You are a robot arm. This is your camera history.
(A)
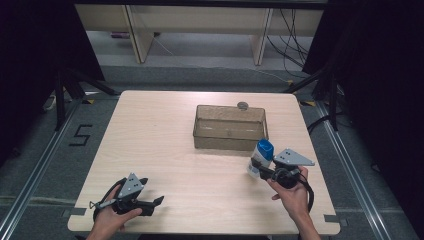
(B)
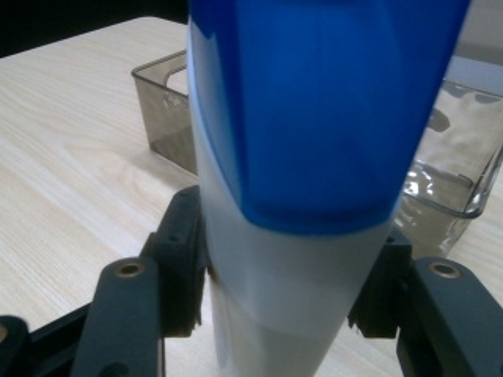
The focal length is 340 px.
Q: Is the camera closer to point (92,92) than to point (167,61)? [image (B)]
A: nope
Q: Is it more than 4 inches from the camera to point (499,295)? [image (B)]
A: yep
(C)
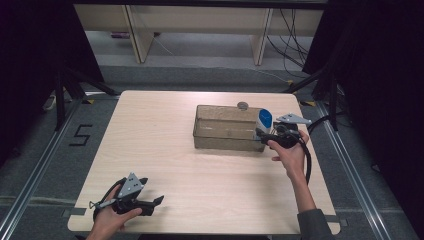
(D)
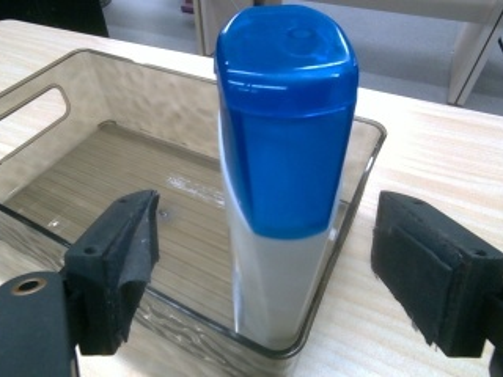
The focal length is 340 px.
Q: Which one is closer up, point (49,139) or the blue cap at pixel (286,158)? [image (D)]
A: the blue cap at pixel (286,158)
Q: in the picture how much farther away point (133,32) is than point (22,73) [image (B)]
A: around 5.2 inches
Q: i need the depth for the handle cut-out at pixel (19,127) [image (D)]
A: around 13.2 inches
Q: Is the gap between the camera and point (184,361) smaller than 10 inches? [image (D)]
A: yep
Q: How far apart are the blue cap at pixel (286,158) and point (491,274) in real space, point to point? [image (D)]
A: around 1.8 inches
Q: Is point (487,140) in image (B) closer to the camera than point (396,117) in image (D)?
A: yep
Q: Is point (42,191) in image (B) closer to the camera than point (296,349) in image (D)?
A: nope
